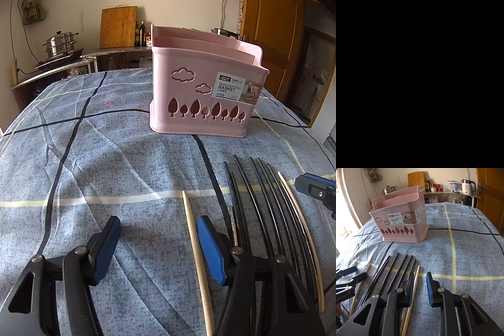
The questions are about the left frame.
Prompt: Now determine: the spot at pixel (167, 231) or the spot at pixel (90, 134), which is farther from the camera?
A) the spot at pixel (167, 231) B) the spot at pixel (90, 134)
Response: B)

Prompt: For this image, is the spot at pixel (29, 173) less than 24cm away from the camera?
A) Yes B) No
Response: A)

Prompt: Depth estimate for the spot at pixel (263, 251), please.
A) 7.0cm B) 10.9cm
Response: B)

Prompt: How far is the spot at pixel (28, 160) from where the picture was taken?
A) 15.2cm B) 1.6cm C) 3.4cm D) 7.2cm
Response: A)

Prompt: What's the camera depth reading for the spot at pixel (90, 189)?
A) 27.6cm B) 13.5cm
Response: B)

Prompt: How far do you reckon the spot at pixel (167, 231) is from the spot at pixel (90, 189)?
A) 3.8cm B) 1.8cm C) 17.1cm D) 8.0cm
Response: D)

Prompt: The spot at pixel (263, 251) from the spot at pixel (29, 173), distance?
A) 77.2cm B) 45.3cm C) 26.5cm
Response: C)

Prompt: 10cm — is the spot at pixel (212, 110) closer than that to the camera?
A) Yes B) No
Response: B)

